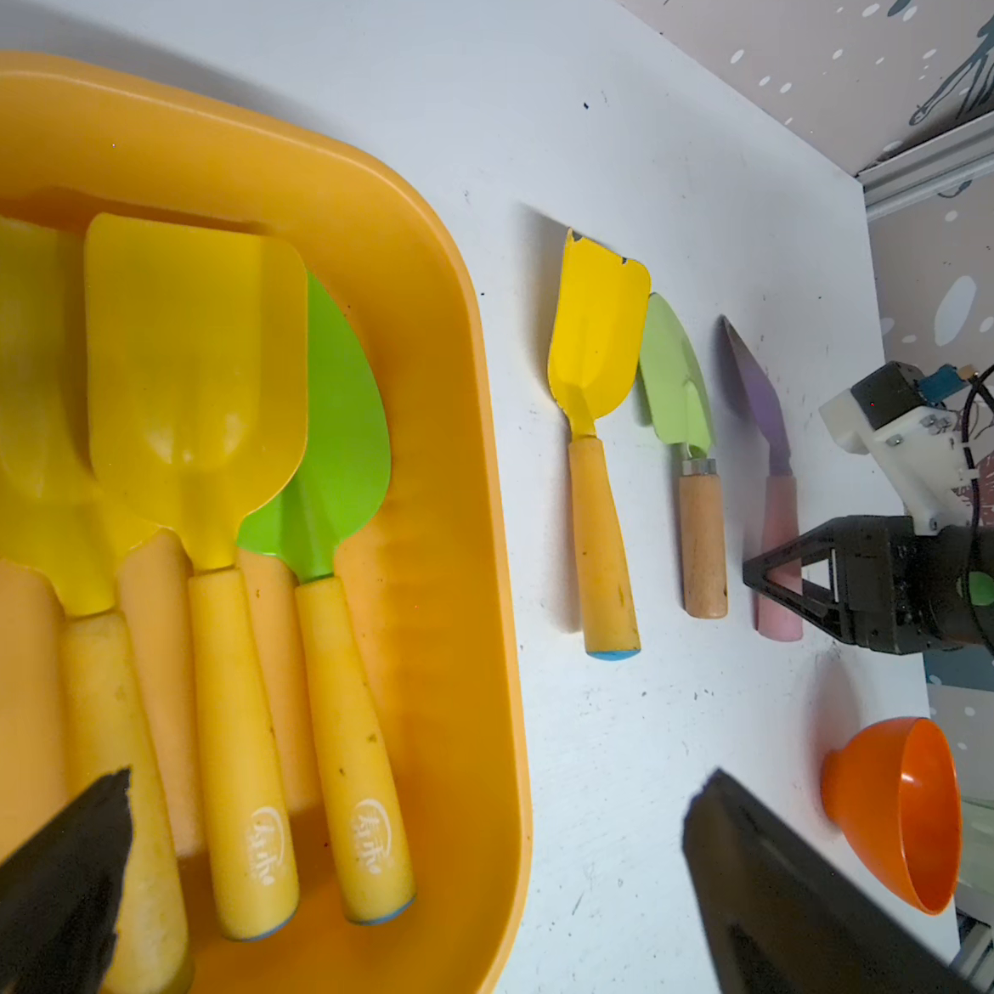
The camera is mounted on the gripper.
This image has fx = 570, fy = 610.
The yellow shovel @ (x=196, y=298) is the target; the vertical direction the green shovel @ (x=326, y=503) needs to travel in the image is up.
The gripper backs away from the yellow shovel @ (x=196, y=298) by moving to the right.
To line up with the gripper, the green shovel @ (x=326, y=503) should be shifted sideways, as seen in the image, to the right.
